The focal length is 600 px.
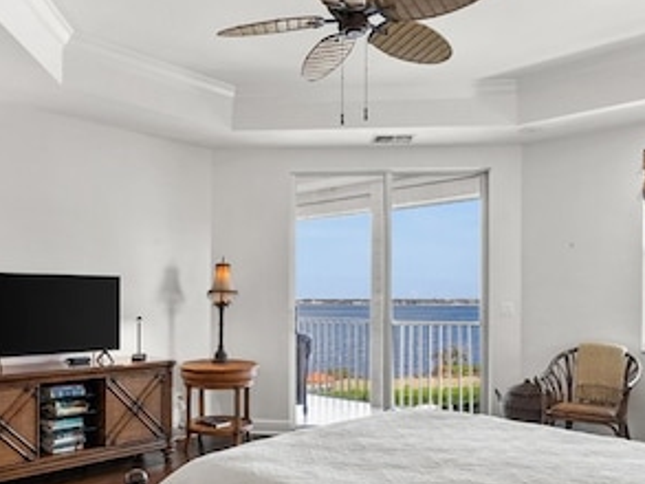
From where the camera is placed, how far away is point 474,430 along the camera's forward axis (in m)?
2.42

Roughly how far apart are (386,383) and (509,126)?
2.32 metres

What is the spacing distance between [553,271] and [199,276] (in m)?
2.96

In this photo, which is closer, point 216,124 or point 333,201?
point 216,124

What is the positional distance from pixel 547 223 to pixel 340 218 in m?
1.72

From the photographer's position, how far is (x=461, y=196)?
5494mm

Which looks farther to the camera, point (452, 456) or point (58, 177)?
point (58, 177)

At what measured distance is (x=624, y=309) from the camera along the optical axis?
15.4ft

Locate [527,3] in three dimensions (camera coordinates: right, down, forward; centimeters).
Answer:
(110, -128, 355)

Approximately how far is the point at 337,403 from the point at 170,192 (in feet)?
8.11

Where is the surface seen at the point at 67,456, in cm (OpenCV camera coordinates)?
(-166, 139, 366)

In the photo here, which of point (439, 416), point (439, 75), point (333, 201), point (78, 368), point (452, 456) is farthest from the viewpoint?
point (333, 201)

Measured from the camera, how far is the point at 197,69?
4.42 metres

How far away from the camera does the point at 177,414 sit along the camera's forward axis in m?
4.91

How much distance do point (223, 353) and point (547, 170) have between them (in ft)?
9.98

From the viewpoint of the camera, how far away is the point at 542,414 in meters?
4.41

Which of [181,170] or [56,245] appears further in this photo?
[181,170]

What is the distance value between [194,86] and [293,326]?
211 cm

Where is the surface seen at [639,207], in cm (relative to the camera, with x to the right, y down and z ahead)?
(233, -22, 473)

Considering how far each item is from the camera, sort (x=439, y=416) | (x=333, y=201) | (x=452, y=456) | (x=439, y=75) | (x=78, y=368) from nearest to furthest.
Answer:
(x=452, y=456)
(x=439, y=416)
(x=78, y=368)
(x=439, y=75)
(x=333, y=201)

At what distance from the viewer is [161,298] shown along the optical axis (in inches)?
195

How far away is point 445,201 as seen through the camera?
5564mm

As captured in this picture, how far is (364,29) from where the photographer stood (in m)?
2.71
